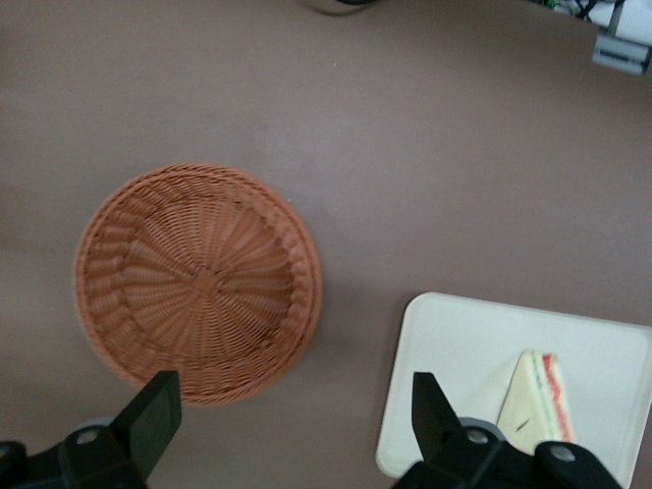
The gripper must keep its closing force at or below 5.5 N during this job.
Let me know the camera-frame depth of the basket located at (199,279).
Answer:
Estimated at 51.1 centimeters.
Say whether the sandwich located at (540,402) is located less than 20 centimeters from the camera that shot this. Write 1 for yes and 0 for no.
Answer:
0
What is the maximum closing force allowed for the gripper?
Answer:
5.5 N
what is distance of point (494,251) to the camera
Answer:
Roughly 54.0 centimeters from the viewpoint.
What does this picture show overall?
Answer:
A round woven basket sits on a grey-brown surface near a white board holding a sandwich wedge, with black gripper parts at the bottom edge.
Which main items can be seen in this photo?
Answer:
woven basket, white board, sandwich wedge, black grippers
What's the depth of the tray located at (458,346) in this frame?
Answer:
That's 54.9 centimeters.
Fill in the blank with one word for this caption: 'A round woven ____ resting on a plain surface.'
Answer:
basket
